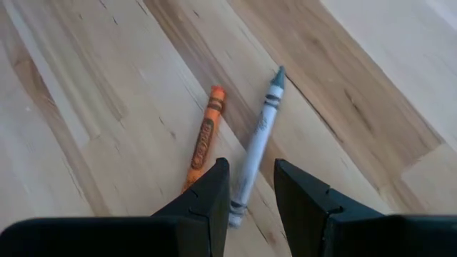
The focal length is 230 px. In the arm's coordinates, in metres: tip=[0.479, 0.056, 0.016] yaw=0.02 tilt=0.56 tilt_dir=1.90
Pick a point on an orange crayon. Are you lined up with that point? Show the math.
Orange crayon: pixel (210, 123)
Going straight down, the gripper lands at: (258, 167)
Offset right in the image ≈ -0.027 m
Offset up in the image ≈ 0.024 m
Image right, in the arm's axes = (cos(yaw), sin(yaw)) = (cos(0.02), sin(0.02)) = (1.000, 0.020)
Image up, in the arm's axes = (-sin(yaw), cos(yaw)) = (-0.020, 1.000)
Move = offset right * image right + offset up * image up = -0.027 * (1.000, 0.020) + 0.024 * (-0.020, 1.000) = (-0.027, 0.023) m
New position = tip + move = (0.479, 0.056) + (-0.027, 0.023) = (0.452, 0.079) m
Distance to move = sqrt((-0.027)^2 + 0.023^2) = 0.035 m
Lined up (within 0.02 m)? 0.035 >= 0.02, so no
